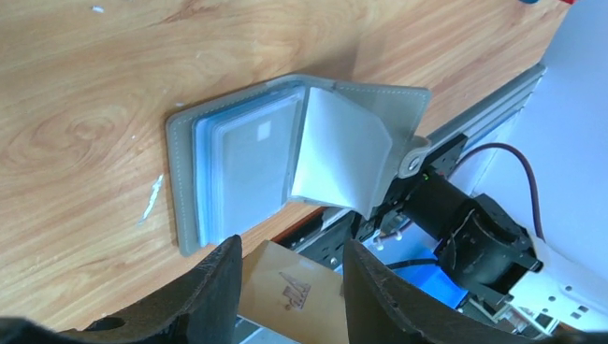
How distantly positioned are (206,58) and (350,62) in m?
0.107

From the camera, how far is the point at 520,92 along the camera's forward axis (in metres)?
0.599

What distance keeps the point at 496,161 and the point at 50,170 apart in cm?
74.6

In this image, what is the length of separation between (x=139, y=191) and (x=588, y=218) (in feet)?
2.377

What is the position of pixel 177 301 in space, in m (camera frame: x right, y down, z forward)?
(-0.027, 0.027, 0.083)

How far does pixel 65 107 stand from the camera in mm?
148

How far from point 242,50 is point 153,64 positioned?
0.145ft

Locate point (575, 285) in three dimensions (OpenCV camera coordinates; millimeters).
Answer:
(269, 113, 396)

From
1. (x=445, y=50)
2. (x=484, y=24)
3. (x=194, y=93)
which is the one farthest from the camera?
(x=484, y=24)

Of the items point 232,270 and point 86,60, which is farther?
point 86,60

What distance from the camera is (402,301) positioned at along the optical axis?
0.085 metres

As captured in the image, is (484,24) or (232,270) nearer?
(232,270)

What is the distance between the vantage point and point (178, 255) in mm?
253

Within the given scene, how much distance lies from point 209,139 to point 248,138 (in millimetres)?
23

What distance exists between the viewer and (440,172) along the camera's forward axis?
51.9cm

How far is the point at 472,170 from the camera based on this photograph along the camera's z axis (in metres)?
0.690

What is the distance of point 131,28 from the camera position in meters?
0.149

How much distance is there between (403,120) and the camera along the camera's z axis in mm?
231

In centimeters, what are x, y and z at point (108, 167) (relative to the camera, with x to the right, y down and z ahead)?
(-8.7, -0.2, 17.7)

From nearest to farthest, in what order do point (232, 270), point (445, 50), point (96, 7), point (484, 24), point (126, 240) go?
1. point (232, 270)
2. point (96, 7)
3. point (126, 240)
4. point (445, 50)
5. point (484, 24)

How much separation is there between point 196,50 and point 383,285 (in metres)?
0.129

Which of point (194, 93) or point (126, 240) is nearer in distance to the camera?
point (194, 93)

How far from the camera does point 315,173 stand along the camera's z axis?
268 millimetres
